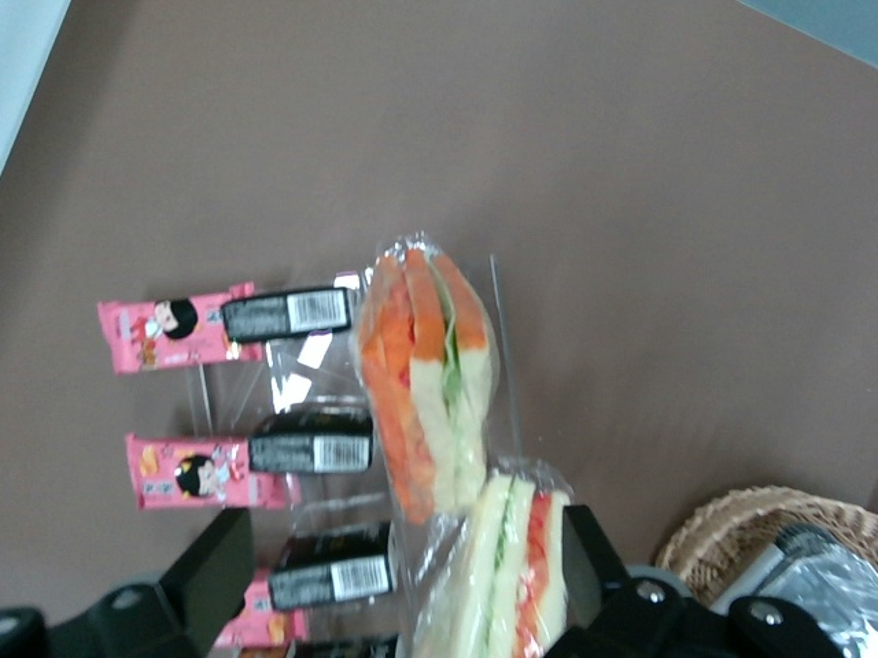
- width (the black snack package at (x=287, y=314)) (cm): 3
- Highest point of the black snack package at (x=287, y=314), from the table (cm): 14
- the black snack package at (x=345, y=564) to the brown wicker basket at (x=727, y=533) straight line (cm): 30
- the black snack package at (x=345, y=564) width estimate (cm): 4
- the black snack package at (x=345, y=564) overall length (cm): 8
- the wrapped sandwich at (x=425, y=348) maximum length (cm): 14
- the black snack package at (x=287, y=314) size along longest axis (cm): 7
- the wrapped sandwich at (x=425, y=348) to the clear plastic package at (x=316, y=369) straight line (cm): 27
